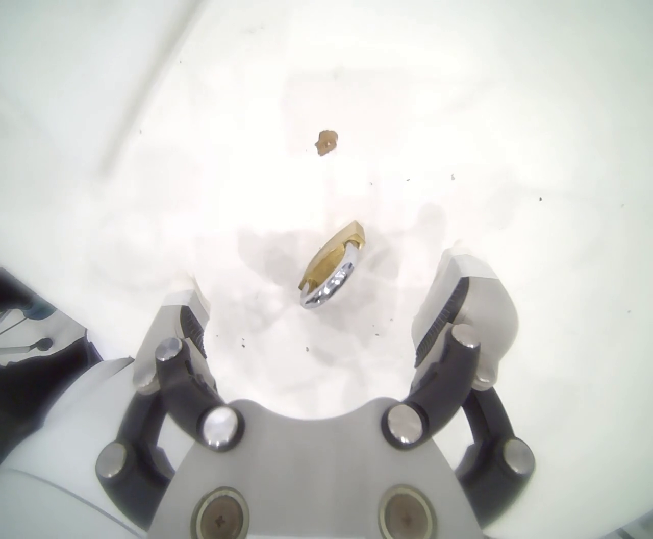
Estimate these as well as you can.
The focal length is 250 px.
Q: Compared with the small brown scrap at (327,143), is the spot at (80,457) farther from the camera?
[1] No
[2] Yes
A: [2] Yes
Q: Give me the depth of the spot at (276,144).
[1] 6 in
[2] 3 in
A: [1] 6 in
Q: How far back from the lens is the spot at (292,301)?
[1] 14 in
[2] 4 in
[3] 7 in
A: [3] 7 in
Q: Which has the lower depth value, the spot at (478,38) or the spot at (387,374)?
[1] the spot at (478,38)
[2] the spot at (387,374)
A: [1] the spot at (478,38)
